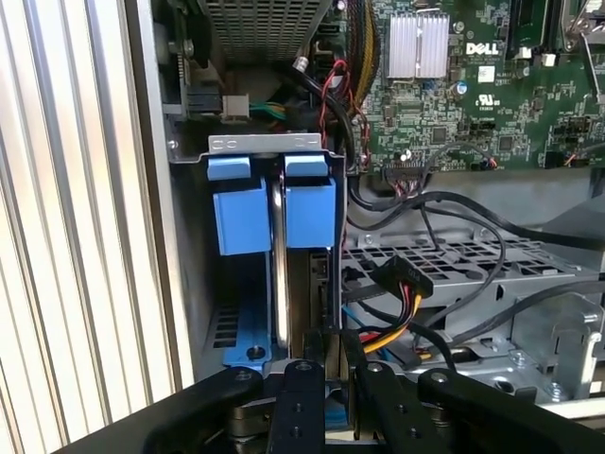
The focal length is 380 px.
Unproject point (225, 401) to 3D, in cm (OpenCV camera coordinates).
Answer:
(-2.0, 4.4, 9.6)

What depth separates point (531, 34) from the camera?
10.32 inches

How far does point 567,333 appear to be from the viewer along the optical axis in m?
0.204

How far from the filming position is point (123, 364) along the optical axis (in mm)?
333

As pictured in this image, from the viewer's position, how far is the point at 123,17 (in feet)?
0.888

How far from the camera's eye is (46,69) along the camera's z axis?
0.889 ft

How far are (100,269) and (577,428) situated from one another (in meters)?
0.326

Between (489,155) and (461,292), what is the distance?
115 millimetres

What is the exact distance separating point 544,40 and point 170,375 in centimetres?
41.3

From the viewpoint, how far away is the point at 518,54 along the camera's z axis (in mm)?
273

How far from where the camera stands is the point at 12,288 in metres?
0.305

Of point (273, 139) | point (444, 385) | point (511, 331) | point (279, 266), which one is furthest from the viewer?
point (511, 331)

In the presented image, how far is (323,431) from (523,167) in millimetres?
313

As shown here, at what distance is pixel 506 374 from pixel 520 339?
3.4cm

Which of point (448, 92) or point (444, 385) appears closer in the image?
point (444, 385)

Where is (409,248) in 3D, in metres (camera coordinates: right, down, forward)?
(0.089, 0.014, 0.313)

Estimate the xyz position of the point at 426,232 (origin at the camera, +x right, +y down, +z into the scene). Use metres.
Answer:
(0.107, 0.001, 0.325)

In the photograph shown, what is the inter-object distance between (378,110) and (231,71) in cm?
11.3

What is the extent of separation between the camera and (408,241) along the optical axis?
32.4 cm

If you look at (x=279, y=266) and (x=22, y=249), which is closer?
(x=279, y=266)

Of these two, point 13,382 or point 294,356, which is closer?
point 294,356

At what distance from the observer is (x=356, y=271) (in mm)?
267

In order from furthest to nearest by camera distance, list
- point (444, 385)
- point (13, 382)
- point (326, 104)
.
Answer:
point (13, 382)
point (326, 104)
point (444, 385)
